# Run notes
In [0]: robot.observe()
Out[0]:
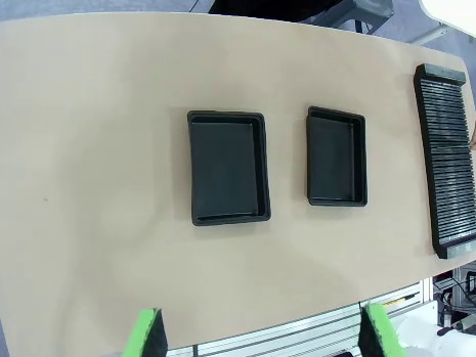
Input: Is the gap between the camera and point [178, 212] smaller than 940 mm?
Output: yes
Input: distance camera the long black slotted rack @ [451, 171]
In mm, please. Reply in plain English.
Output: Close to 823 mm.
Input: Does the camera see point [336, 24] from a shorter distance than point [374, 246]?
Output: no
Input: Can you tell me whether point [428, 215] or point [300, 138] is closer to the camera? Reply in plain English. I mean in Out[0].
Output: Point [300, 138].
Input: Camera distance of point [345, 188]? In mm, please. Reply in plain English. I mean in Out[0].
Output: About 728 mm from the camera.
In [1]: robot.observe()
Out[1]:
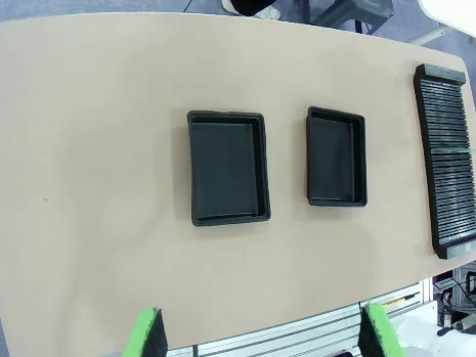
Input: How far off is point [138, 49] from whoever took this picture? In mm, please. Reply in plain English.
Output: I'd say 608 mm.
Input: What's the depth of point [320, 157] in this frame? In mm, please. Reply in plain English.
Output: It's roughly 714 mm from the lens.
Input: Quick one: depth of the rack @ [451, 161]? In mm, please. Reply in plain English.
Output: Depth: 829 mm.
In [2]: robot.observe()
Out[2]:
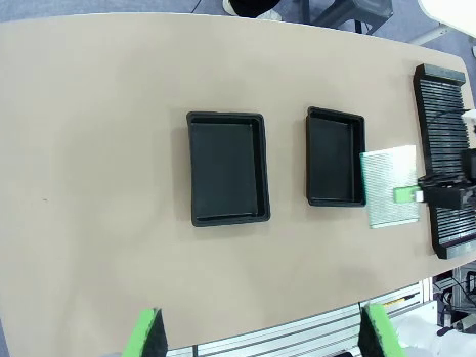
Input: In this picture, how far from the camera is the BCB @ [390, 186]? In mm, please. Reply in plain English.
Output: Somewhere near 514 mm.
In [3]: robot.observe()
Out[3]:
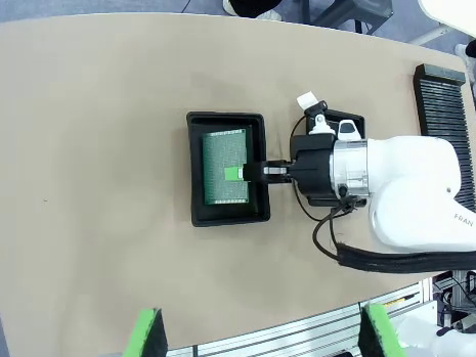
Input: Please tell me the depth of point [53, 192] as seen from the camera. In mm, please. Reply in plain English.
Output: I'd say 543 mm.
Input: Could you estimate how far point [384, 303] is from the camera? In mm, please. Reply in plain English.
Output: The camera is 905 mm from point [384, 303].
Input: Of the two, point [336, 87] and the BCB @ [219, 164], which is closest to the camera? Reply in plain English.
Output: The BCB @ [219, 164], I think.
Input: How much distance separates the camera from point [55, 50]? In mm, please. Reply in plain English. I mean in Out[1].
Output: About 557 mm.
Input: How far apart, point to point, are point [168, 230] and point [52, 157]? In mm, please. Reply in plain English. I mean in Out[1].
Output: Somewhere around 228 mm.
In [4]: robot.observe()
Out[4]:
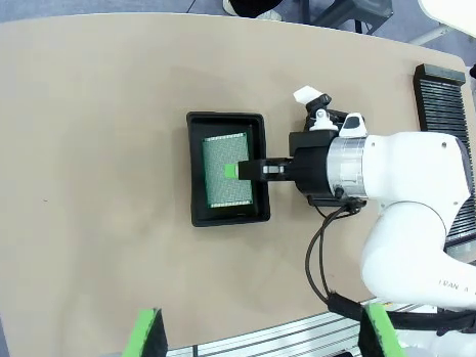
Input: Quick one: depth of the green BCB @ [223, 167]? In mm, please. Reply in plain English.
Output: Estimated at 642 mm.
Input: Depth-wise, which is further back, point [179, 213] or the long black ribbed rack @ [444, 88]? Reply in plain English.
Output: The long black ribbed rack @ [444, 88] lies farther out.
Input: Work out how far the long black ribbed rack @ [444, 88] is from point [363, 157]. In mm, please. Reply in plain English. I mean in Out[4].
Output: I'd say 595 mm.
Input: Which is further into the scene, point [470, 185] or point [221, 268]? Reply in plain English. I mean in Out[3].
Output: Point [470, 185], I'd say.
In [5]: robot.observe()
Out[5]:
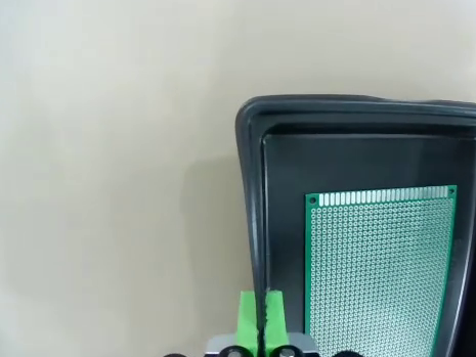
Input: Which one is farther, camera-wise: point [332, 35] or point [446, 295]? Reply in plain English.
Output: Farther: point [446, 295]
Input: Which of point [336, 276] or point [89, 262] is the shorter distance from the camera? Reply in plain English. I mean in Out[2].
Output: That's point [89, 262].
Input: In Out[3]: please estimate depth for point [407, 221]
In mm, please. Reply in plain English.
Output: About 379 mm from the camera.
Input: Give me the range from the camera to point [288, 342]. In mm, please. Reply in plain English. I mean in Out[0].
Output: Looks like 805 mm.
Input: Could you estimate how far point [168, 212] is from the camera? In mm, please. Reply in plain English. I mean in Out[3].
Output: 606 mm.
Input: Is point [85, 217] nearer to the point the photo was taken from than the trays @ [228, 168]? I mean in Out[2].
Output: yes
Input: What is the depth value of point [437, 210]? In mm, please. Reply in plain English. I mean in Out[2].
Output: About 793 mm from the camera.
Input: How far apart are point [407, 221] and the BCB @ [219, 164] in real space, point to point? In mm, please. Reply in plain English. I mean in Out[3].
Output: Around 344 mm, point to point.
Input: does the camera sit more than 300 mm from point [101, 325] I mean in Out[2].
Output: yes
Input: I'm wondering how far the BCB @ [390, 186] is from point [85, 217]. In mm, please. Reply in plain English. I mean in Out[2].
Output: The distance is about 476 mm.
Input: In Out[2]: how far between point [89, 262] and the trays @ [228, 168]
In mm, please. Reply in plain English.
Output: They're about 287 mm apart.
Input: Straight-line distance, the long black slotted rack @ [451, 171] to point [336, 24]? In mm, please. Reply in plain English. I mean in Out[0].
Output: It's about 1046 mm.
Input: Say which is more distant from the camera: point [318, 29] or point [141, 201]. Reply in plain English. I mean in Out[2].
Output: Point [318, 29] is more distant.
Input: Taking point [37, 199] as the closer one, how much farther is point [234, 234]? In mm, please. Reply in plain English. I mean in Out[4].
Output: It's 109 mm deeper.
